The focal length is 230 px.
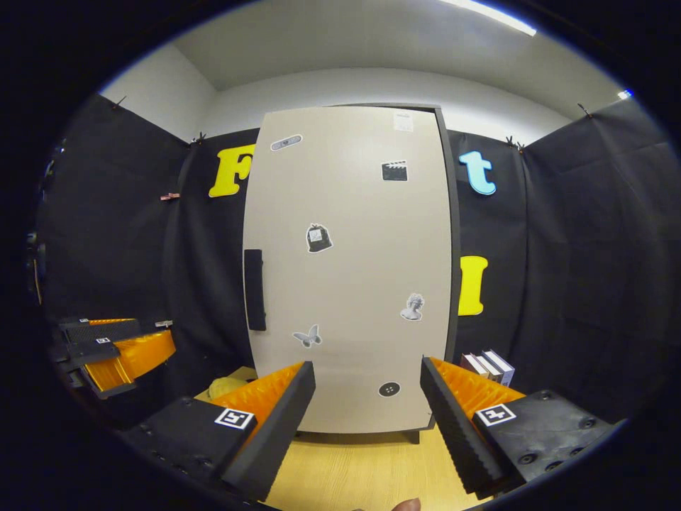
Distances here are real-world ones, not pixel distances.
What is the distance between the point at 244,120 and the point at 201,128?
262 millimetres

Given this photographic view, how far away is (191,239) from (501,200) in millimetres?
1411

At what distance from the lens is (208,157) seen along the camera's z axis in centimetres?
87.6

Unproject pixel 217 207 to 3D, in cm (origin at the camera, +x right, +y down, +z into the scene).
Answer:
(-55.5, -24.3, 89.4)

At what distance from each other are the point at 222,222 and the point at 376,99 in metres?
1.148

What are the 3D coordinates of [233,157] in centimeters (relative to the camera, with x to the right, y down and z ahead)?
(-50.7, -50.8, 88.0)

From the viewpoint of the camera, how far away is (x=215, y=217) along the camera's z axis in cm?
89.2

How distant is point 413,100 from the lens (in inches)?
41.32

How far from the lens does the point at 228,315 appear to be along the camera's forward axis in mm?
879

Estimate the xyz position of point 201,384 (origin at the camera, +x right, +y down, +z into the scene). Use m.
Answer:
(-0.709, 0.697, 0.786)

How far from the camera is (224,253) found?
89.6cm

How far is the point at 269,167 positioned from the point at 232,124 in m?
1.038

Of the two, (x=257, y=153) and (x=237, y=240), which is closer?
(x=257, y=153)

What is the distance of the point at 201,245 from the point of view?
34.23 inches

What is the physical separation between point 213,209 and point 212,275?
328 millimetres

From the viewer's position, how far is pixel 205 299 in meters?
0.857

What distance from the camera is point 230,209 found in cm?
90.5

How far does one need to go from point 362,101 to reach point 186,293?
4.797ft

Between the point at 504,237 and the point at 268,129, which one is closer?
the point at 268,129

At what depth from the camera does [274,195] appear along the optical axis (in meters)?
0.280

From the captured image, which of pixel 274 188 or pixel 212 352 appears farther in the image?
pixel 212 352
